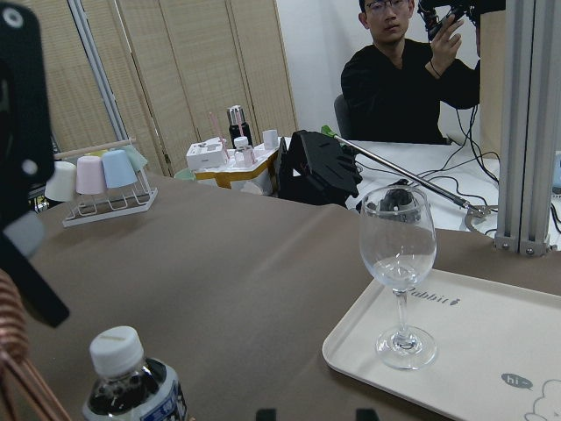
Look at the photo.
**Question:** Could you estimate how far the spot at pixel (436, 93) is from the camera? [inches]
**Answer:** Estimated at 60.6 inches.

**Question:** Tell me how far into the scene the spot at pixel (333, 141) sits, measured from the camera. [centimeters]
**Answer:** About 111.2 centimeters from the camera.

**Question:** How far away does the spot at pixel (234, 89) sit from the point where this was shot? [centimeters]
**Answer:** 234.0 centimeters, roughly.

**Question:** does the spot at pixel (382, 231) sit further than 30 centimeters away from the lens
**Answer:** yes

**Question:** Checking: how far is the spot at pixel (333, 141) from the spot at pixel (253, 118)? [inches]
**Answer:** Looks like 57.2 inches.

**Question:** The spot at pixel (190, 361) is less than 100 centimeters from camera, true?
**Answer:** yes

